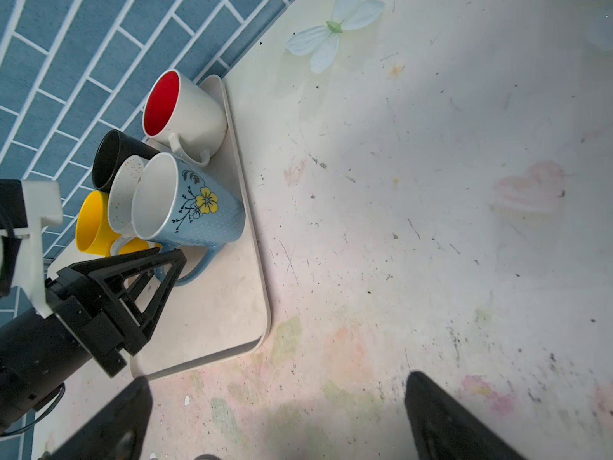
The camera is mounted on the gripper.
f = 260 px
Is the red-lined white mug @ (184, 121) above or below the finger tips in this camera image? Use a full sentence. In the camera image, the red-lined white mug @ (184, 121) is above the finger tips.
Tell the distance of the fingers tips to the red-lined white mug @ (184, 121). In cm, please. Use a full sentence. Distance from the claw tips to the red-lined white mug @ (184, 121) is estimated at 31 cm.
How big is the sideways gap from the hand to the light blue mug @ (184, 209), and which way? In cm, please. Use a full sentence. Centering the tool tip on the light blue mug @ (184, 209) calls for a sideways translation of 8 cm left.
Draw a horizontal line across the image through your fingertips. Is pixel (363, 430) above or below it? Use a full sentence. Pixel (363, 430) appears below the fingertips in the image.
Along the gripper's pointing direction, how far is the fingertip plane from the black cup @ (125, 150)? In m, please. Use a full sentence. Depth-wise, along the approach, the black cup @ (125, 150) lies in front of the fingers by 0.30 m.
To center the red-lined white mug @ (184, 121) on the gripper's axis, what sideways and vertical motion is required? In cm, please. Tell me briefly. Move 11 cm left and 6 cm up.
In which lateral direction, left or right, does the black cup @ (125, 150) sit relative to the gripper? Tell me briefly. Measured against the claw, the black cup @ (125, 150) lies left.
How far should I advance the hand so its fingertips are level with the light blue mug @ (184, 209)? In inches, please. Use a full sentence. The gripper's remaining advance to be level with the light blue mug @ (184, 209) is 6 in.
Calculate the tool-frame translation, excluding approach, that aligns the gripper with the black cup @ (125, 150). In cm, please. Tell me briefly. The gripper should go 19 cm left and 3 cm up.
